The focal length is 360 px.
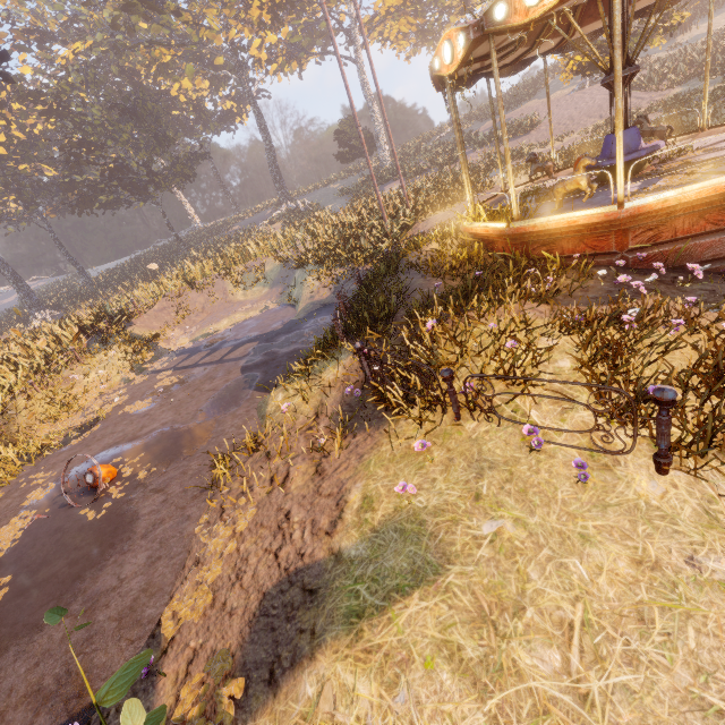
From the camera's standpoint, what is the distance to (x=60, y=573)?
5.57 m

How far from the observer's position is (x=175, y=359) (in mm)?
14594

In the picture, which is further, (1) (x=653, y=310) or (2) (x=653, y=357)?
(1) (x=653, y=310)

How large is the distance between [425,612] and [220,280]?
20826mm

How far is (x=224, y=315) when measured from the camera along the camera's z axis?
1759cm

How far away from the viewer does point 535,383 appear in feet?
15.1

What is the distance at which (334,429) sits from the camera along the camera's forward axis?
20.8 feet

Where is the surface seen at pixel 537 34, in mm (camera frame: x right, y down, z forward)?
(4364, -8178, 9039)

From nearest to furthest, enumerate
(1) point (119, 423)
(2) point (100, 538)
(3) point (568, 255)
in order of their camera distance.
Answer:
(2) point (100, 538) < (3) point (568, 255) < (1) point (119, 423)

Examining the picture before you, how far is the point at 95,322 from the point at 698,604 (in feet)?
66.9

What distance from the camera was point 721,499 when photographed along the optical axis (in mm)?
2961

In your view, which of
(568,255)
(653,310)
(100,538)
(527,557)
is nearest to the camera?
(527,557)

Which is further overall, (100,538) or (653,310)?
(100,538)

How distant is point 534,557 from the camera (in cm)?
300

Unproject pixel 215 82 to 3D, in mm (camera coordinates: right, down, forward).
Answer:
(-19109, -36521, 47219)

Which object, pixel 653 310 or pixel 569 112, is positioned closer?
pixel 653 310

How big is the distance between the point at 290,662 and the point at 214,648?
1.00m

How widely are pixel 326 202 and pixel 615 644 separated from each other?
44499mm

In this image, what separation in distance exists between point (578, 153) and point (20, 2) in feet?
235

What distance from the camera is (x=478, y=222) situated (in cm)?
895

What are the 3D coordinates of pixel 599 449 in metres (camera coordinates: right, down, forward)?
(2.41, 0.88, 3.68)

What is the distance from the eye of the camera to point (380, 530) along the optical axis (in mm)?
3828

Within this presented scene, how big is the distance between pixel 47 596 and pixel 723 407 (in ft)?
28.8
